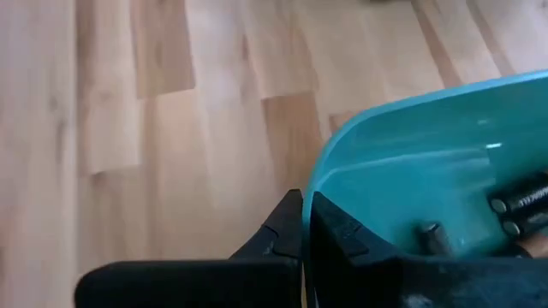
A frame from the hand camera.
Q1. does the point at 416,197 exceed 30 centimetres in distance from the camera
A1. no

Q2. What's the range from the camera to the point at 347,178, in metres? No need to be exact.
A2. 0.16 metres

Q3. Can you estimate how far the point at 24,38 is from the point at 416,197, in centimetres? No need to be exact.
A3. 31 centimetres

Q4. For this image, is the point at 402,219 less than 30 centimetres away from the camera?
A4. yes

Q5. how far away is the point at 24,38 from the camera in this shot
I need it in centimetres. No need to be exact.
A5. 21 centimetres

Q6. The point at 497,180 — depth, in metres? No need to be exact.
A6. 0.16 metres

